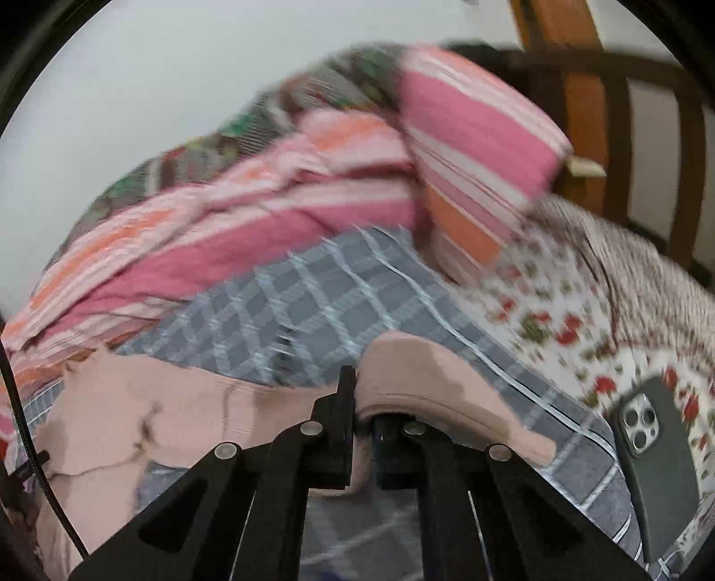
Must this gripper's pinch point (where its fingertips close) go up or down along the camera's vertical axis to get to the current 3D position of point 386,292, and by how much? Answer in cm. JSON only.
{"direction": "up", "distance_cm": 4.9}

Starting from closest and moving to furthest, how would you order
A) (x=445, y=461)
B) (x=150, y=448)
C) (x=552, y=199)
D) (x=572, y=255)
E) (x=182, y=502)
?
(x=182, y=502) < (x=445, y=461) < (x=150, y=448) < (x=572, y=255) < (x=552, y=199)

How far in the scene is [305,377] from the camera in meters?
0.242

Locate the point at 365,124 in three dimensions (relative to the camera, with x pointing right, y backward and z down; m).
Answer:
(0.004, -0.324, -0.251)

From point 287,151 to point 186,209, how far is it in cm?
16.4

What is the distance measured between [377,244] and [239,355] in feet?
0.633

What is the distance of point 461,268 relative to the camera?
0.944 ft

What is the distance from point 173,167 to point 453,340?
0.532 m

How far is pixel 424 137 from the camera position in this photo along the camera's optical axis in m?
0.264

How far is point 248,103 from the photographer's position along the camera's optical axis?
0.381m

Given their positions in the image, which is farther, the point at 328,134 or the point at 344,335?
the point at 328,134

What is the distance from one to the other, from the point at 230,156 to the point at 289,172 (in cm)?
17.7

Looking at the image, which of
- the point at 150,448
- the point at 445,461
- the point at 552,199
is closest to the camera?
the point at 445,461

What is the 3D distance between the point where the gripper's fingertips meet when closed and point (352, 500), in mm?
84

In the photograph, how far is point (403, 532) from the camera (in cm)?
11.3

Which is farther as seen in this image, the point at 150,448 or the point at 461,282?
the point at 461,282

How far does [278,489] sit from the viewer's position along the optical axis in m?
0.055

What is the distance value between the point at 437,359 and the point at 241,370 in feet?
0.683

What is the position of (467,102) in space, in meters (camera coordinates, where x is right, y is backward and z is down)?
(0.105, -0.208, -0.204)

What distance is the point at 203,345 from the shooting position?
281mm

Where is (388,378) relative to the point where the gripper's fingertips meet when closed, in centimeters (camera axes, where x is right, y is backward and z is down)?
(0.9, 2.3, -0.8)

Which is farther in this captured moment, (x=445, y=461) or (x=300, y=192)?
(x=300, y=192)

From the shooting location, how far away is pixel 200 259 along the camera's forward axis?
0.314 meters

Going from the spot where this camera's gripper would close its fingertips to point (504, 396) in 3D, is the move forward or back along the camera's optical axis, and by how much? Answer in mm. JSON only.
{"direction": "forward", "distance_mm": 45}

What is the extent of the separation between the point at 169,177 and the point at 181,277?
0.745 feet

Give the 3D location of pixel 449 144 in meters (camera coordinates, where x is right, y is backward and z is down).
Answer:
(0.088, -0.234, -0.162)

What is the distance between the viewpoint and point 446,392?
0.099 metres
